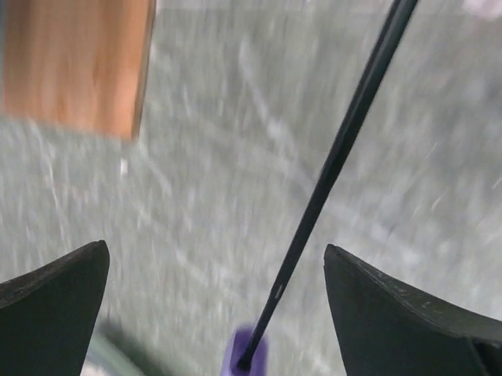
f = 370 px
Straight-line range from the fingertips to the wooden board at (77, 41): 0.379 m.
